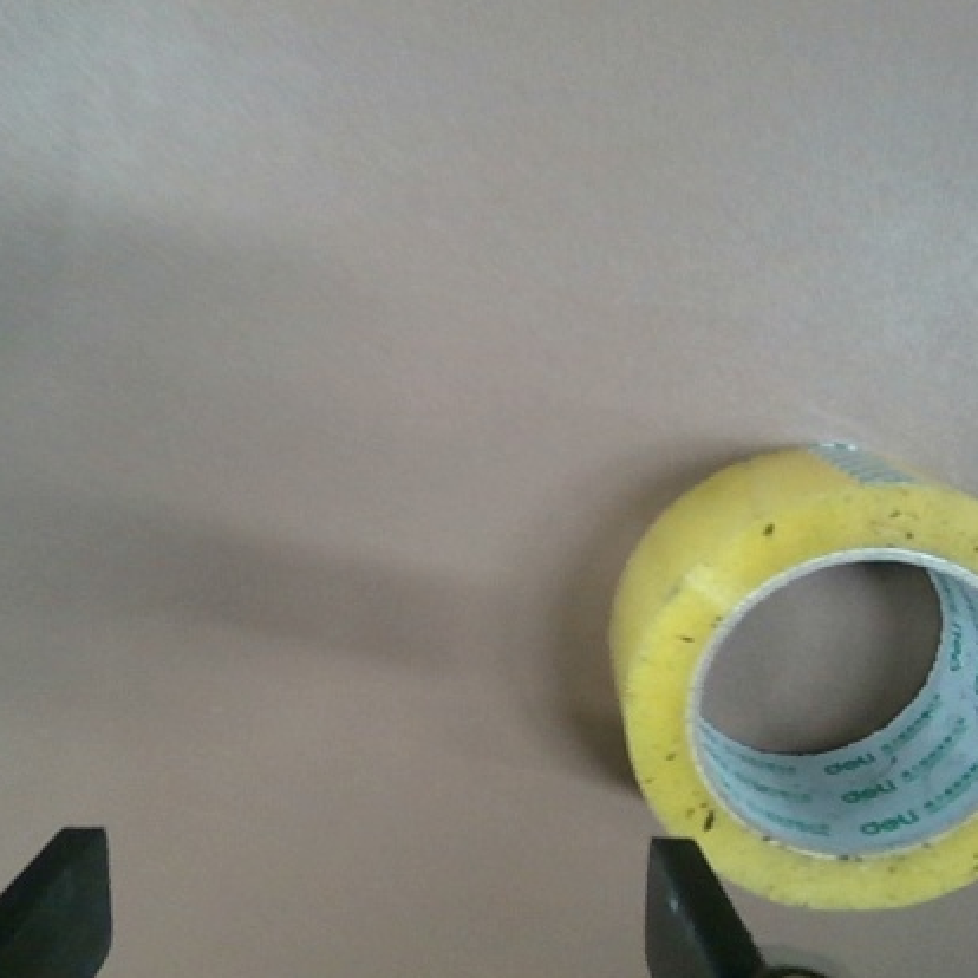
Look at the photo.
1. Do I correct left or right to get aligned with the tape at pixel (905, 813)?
right
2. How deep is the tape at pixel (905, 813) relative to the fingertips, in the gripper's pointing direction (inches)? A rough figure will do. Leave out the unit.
3
